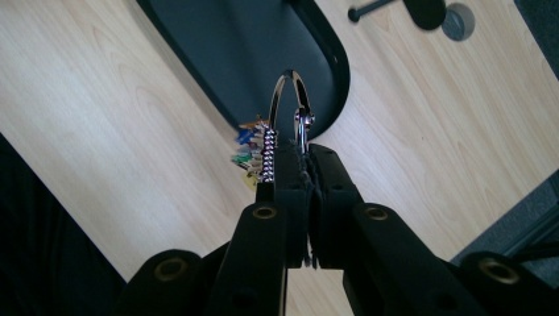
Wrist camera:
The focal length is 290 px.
- pixel column 149, row 204 depth (from camera): 320 millimeters
- pixel column 136, row 200 distance from pixel column 32, row 274: 149 millimeters
- depth to pixel column 32, row 274: 325 millimeters
- nearest to cam (pixel column 21, row 102|pixel column 504, row 70): Pixel column 21, row 102
- pixel column 21, row 102 / pixel column 149, row 204 distance: 169 millimeters
- farther object (pixel column 53, row 129 | pixel column 554, row 212): Pixel column 554, row 212
- pixel column 136, row 200 depth: 318 millimeters
